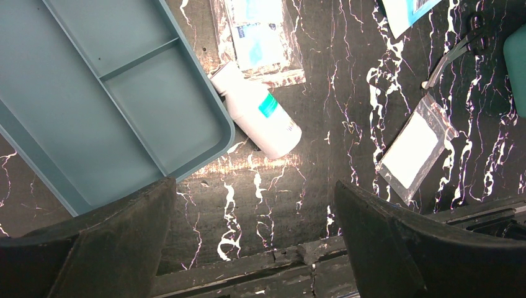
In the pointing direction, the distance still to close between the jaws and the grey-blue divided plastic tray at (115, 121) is 9.4 cm.
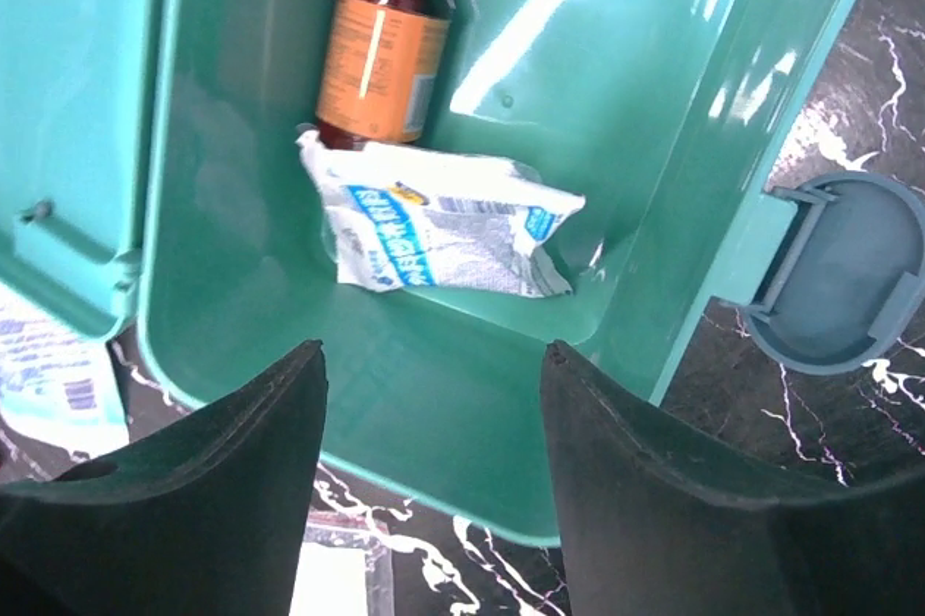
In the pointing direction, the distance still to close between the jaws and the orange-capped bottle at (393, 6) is 13.8 cm.
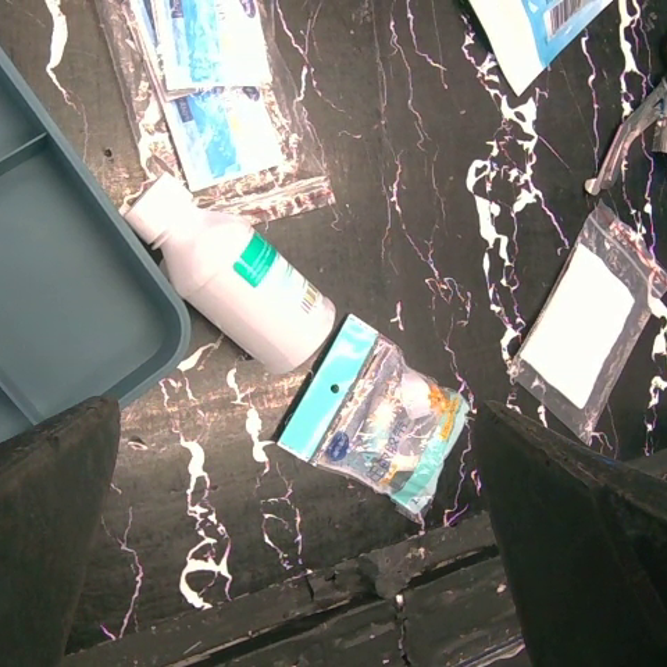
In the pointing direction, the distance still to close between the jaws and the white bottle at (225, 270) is 10.2 cm.
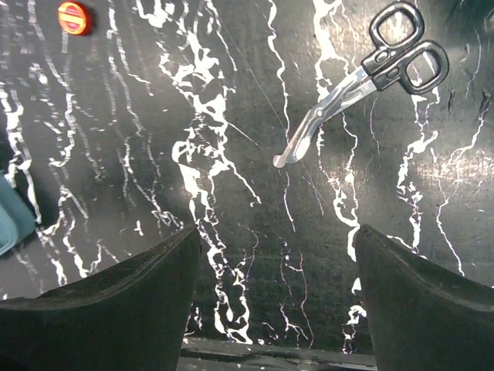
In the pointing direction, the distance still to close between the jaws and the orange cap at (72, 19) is 20.2 cm.
